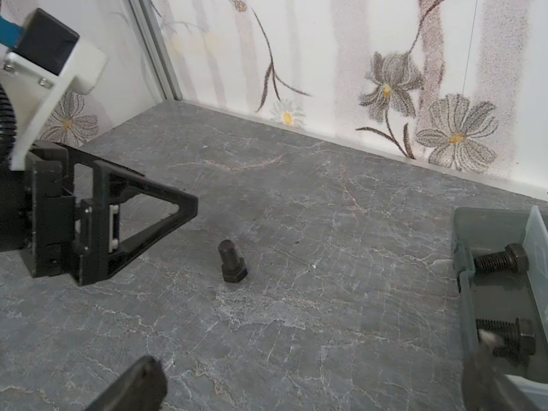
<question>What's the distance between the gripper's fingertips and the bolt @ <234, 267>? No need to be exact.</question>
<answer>I'd put it at 26 centimetres.</answer>
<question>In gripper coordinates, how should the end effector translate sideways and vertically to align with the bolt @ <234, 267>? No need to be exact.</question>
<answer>Move 7 centimetres left and 14 centimetres down.</answer>
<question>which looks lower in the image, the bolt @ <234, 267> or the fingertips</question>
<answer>In the image, the fingertips appear lower than the bolt @ <234, 267>.</answer>
